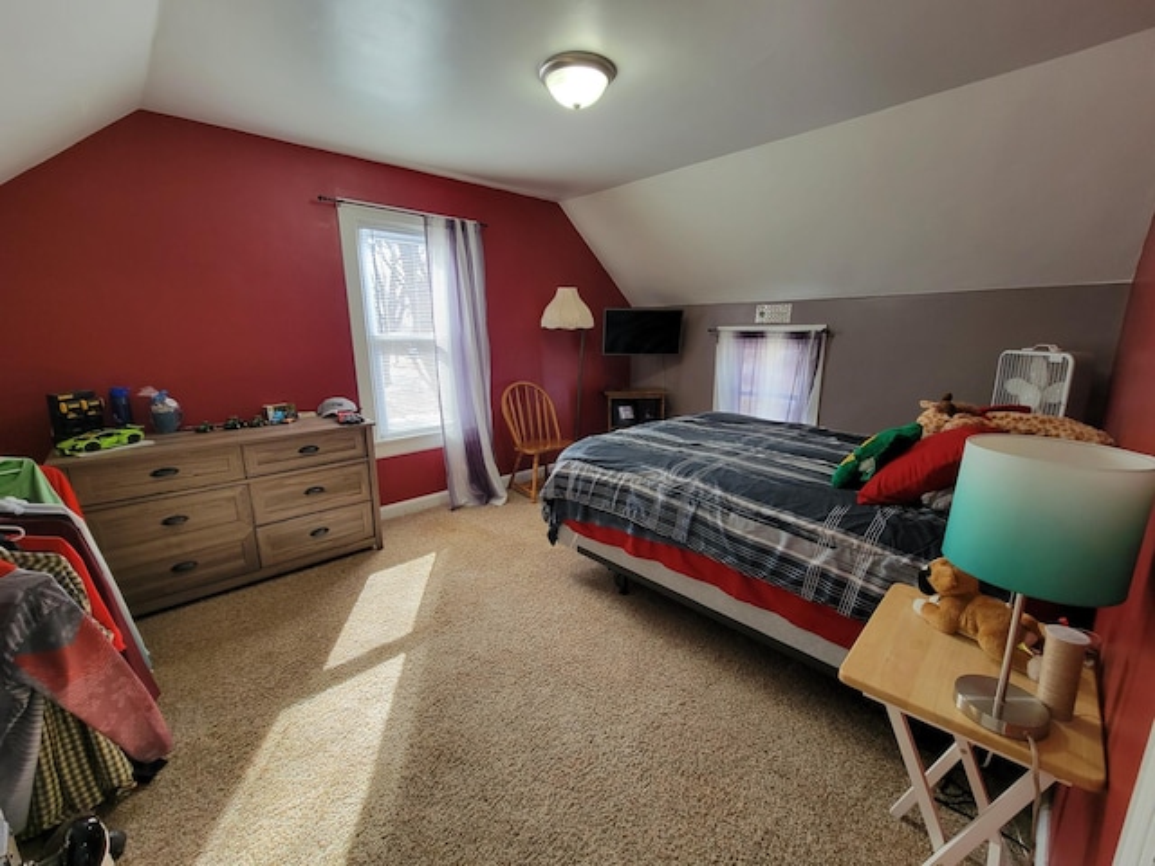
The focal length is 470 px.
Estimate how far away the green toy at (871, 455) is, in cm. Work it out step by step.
Endpoints: (834, 488), (916, 422)
Physical size: about 40.5 cm
Size in pixels = sqrt((916 - 834)^2 + (488 - 422)^2) = 105 px
Depth = focal length * physical size / size in pixels = 470 * 40.5 / 105 = 181.3 cm
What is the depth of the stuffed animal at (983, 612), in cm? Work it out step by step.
Endpoints: (919, 572), (1039, 650)
Physical size: about 33.2 cm
Size in pixels = sqrt((1039 - 919)^2 + (650 - 572)^2) = 143 px
Depth = focal length * physical size / size in pixels = 470 * 33.2 / 143 = 109.1 cm
